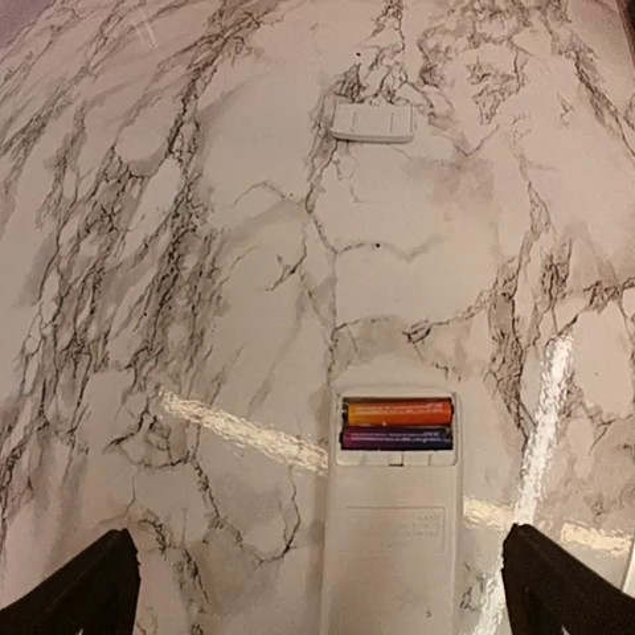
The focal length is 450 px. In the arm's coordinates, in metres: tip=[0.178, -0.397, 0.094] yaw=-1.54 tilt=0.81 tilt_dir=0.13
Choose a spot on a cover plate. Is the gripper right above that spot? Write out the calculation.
Cover plate: pixel (372, 122)
Spot straight below the gripper: (341, 536)
Offset right in the picture ≈ 0.026 m
Offset up in the picture ≈ 0.223 m
Picture right, in the arm's axes = (cos(yaw), sin(yaw)) = (cos(-1.54), sin(-1.54)) = (0.031, -1.000)
Picture up, in the arm's axes = (-sin(yaw), cos(yaw)) = (1.000, 0.031)
Move = offset right * picture right + offset up * picture up = 0.026 * (0.031, -1.000) + 0.223 * (1.000, 0.031) = (0.224, -0.019) m
New position = tip + move = (0.178, -0.397) + (0.224, -0.019) = (0.402, -0.416) m
Length of the move = sqrt(0.224^2 + (-0.019)^2) = 0.225 m
Lined up (within 0.02 m)? 0.225 >= 0.02, so no
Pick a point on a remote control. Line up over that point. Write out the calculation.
Remote control: pixel (393, 556)
Spot straight below the gripper: (341, 536)
Offset right in the picture ≈ 0.021 m
Offset up in the picture ≈ -0.010 m
Picture right, in the arm's axes = (cos(yaw), sin(yaw)) = (cos(-1.54), sin(-1.54)) = (0.031, -1.000)
Picture up, in the arm's axes = (-sin(yaw), cos(yaw)) = (1.000, 0.031)
Move = offset right * picture right + offset up * picture up = 0.021 * (0.031, -1.000) + (-0.010) * (1.000, 0.031) = (-0.009, -0.021) m
New position = tip + move = (0.178, -0.397) + (-0.009, -0.021) = (0.169, -0.418) m
Length of the move = sqrt((-0.009)^2 + (-0.021)^2) = 0.023 m
Lined up to begin with (within 0.02 m)? 0.023 >= 0.02, so no
